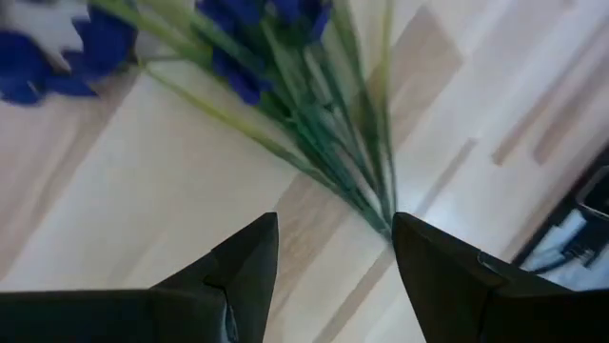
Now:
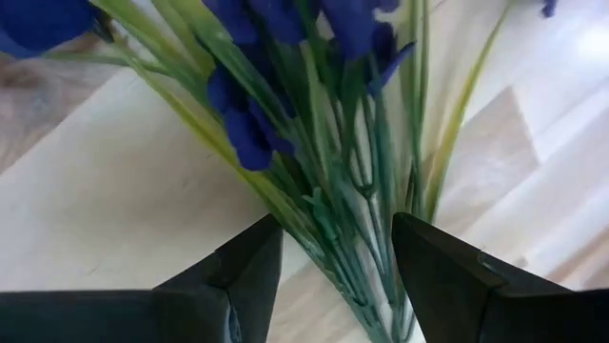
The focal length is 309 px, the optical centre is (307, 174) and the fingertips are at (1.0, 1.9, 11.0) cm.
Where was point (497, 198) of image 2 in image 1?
[435, 94]
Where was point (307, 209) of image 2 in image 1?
[291, 127]
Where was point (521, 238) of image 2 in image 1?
[464, 124]
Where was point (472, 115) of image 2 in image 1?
[400, 33]
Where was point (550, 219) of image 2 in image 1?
[484, 104]
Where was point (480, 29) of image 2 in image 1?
out of view
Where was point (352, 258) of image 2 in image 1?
[334, 157]
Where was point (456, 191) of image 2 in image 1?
[401, 92]
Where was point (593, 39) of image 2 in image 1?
out of view
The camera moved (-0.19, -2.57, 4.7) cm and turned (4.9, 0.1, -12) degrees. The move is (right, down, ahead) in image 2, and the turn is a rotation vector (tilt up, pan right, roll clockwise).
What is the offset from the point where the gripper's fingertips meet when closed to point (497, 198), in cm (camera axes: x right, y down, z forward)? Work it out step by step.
In image 1: (435, 94)
Lens distortion: small
With the camera's turn undone = (435, 94) rotated by (-4.9, -0.1, 12) degrees = (443, 149)
Shift in x = 443 - 497 = -54 px
Pixels from centre = 443 - 307 = 136 px
Depth = (focal length * move right - pixels from centre * move ahead) / shift = (309 * (-0.19) - 136 * 4.7) / (-54) = (-58.71 - 639.2) / (-54) = -697.91 / (-54) = 12.9 cm
Right of the camera = (x - centre x) * depth / focal length = (497 - 307) * 12.9 / 309 = 7.9 cm
Down from the camera = (y - centre y) * depth / focal length = (198 - 174) * 12.9 / 309 = 1.0 cm
Offset = (right, down, depth) - fingertips = (7.9, 1.0, 12.9) - (1.0, 1.9, 11.0) = (6.9, -0.9, 1.9) cm
Between the fingers? no
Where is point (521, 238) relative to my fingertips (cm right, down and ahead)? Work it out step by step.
In image 1: (464, 124)
Lens distortion: small
With the camera's turn undone = (464, 124) rotated by (-4.9, -0.1, 12) degrees = (467, 184)
Shift in x = 467 - 521 = -54 px
Pixels from centre = 467 - 307 = 160 px
Depth = (focal length * move right - pixels from centre * move ahead) / shift = (309 * (-0.19) - 160 * 4.7) / (-54) = (-58.71 - 752) / (-54) = -810.71 / (-54) = 15.0 cm
Right of the camera = (x - centre x) * depth / focal length = (521 - 307) * 15.0 / 309 = 10.4 cm
Down from the camera = (y - centre y) * depth / focal length = (238 - 174) * 15.0 / 309 = 3.1 cm
Offset = (right, down, depth) - fingertips = (10.4, 3.1, 15.0) - (1.0, 1.9, 11.0) = (9.4, 1.2, 4.0) cm
Between the fingers? no
